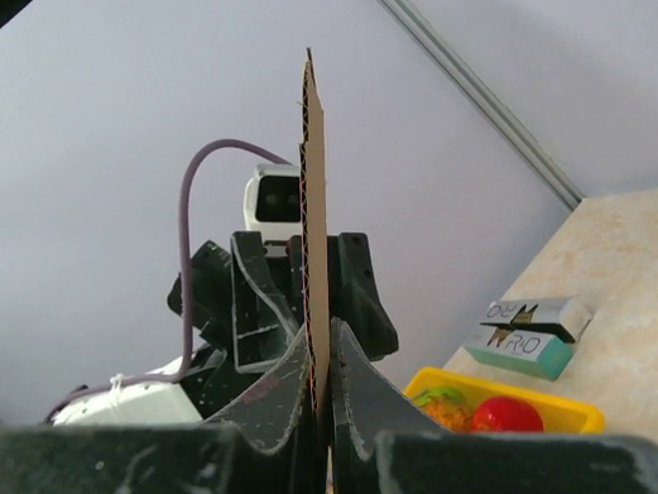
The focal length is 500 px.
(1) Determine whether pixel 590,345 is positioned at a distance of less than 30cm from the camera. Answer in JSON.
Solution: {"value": false}
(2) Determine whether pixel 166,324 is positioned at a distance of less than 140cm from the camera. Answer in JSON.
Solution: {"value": true}
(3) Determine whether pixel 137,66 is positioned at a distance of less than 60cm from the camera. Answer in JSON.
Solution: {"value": false}
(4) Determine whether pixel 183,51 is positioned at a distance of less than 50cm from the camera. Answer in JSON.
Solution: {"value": false}
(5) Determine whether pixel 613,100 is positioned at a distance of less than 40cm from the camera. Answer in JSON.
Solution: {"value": false}
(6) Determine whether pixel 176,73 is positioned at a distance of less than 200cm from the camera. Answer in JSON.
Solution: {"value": true}
